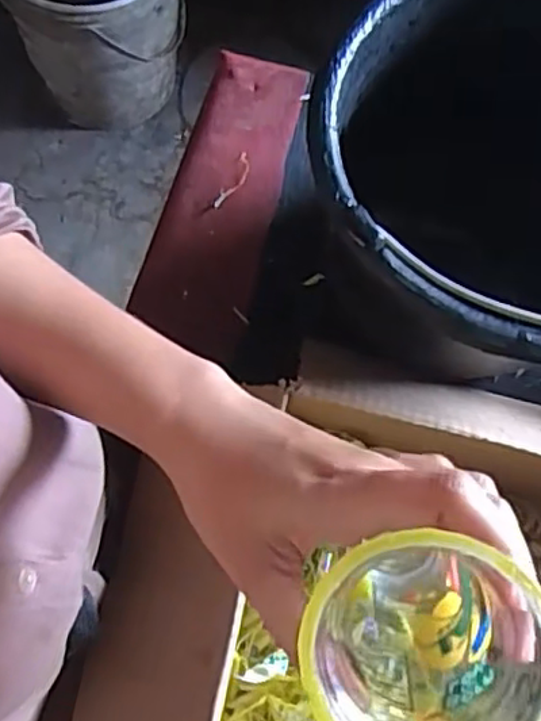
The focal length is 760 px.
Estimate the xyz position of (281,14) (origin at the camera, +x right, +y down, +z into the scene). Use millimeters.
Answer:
(22, -631, 1328)

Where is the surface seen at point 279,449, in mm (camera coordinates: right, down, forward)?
(3, 30, 272)

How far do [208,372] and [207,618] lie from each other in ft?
0.711

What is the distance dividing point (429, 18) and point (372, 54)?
51 mm

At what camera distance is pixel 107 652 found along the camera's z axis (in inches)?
19.32

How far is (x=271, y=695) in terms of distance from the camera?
50.5 cm

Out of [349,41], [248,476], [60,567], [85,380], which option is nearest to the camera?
[248,476]

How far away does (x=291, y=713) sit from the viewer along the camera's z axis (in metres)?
0.493

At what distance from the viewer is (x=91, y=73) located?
1200mm

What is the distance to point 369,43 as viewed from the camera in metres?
0.455

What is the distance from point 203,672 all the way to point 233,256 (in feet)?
1.061

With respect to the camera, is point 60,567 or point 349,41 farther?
point 349,41

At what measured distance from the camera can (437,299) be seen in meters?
0.401

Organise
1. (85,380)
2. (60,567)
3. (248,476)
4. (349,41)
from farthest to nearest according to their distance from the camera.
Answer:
1. (349,41)
2. (60,567)
3. (85,380)
4. (248,476)

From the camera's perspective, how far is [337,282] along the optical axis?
63.6cm

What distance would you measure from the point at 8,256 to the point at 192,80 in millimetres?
1183

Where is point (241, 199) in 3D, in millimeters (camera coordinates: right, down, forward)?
(-25, -139, 644)

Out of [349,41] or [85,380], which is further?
[349,41]

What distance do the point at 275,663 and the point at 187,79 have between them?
1194mm

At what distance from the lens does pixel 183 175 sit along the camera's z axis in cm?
65.9

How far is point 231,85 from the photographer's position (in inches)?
26.36

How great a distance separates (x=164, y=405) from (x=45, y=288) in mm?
94
